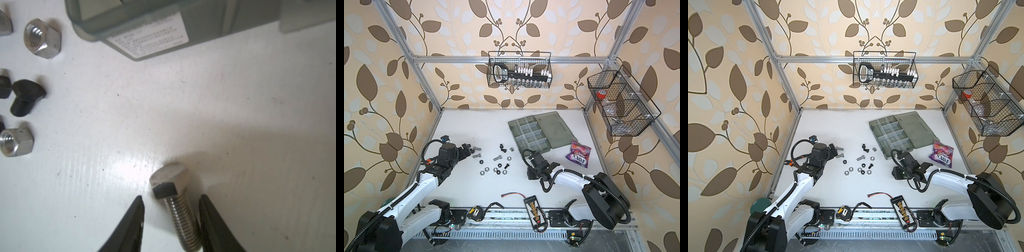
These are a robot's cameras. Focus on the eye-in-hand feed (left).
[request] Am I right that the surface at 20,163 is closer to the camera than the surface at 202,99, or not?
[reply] no
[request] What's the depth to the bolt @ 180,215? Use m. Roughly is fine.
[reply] 0.09
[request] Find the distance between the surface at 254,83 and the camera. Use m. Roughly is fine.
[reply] 0.08
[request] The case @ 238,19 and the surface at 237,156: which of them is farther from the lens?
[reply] surface at 237,156
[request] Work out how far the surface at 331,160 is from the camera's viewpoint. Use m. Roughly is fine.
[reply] 0.08
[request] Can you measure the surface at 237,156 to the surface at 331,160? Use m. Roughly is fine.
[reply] 0.05
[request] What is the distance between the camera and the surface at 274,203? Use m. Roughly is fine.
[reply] 0.09
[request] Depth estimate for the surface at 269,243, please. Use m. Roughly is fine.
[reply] 0.09
